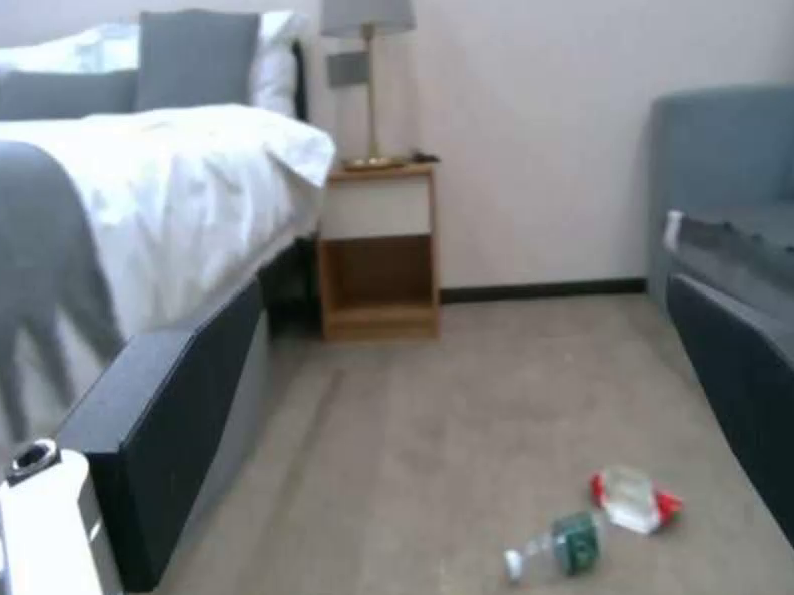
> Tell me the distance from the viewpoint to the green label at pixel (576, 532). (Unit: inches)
30.4in
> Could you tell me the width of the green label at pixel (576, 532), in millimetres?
66mm
